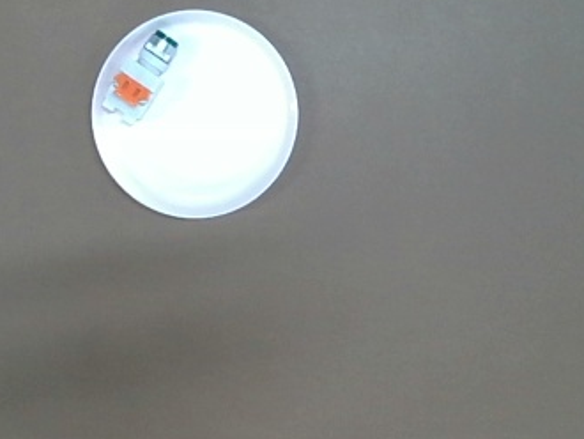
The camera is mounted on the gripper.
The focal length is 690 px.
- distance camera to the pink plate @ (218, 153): 62.3 cm
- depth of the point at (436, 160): 64.5 cm
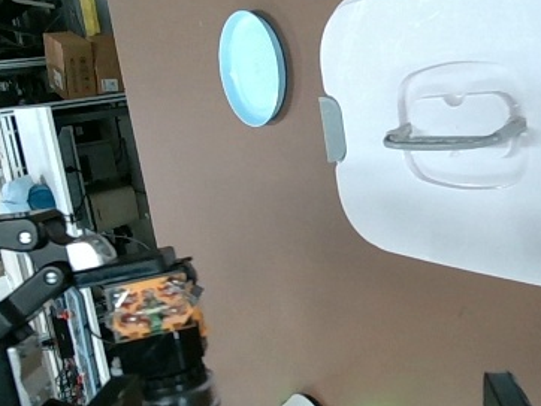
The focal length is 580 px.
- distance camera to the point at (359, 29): 49.3 cm
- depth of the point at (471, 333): 68.2 cm
